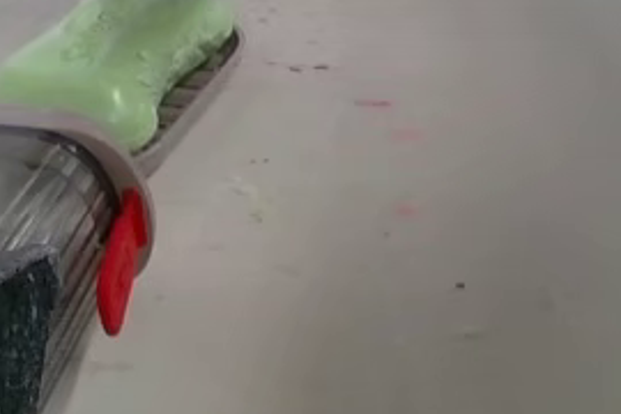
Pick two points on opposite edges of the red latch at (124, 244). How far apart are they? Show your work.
Actual size ≈ 2.8 cm
Endpoints: (102, 325), (139, 195)
Apparent size = sqrt((139 - 102)^2 + (325 - 195)^2) = 135 px
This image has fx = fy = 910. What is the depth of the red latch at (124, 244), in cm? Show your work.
Depth = focal length * actual size / apparent size = 910 * 2.8 / 135 = 18.9 cm
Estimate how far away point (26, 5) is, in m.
0.34
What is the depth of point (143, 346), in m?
0.19
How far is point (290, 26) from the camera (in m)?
0.30
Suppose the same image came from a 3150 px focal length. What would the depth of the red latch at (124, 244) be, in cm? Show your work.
Depth = focal length * actual size / apparent size = 3150 * 2.8 / 135 = 65.3 cm
